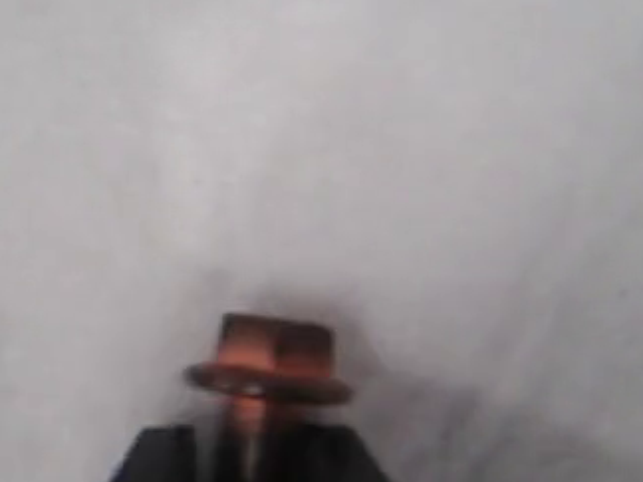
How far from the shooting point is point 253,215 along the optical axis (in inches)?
5.13

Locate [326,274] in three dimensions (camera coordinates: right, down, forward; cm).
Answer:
(0.1, 0.4, 12.9)

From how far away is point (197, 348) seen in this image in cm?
12.7

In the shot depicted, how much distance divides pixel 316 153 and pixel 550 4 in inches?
1.49

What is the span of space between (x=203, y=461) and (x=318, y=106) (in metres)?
0.049

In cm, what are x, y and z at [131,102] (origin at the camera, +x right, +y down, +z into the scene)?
(-2.6, -1.9, 13.1)

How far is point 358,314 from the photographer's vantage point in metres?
0.129

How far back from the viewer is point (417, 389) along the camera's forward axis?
0.128 meters

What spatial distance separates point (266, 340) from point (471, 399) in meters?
0.033

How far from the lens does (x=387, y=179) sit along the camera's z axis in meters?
0.132

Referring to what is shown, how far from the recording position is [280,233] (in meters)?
0.130

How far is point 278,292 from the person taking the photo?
0.422ft

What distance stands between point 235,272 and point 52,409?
30 millimetres

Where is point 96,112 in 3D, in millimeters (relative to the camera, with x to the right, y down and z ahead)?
(-30, -18, 131)

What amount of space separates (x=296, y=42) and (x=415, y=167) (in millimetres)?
24

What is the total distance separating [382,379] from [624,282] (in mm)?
34

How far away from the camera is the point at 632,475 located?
0.128m

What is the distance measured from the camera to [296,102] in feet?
0.436
